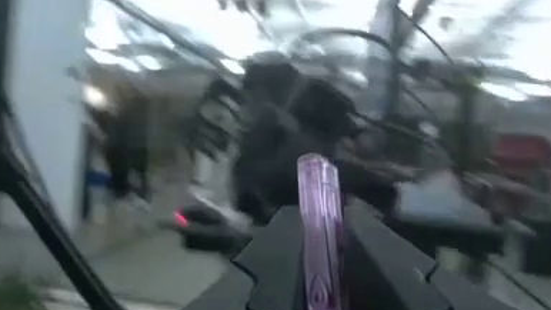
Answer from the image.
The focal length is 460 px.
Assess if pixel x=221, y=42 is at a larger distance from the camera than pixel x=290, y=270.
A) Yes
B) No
A
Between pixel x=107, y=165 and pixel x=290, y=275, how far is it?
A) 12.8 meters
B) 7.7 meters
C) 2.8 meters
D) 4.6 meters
D
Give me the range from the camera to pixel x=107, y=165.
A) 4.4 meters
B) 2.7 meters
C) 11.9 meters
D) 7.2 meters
A
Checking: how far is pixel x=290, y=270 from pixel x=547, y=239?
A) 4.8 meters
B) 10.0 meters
A
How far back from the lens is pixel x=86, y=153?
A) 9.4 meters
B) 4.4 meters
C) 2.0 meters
B
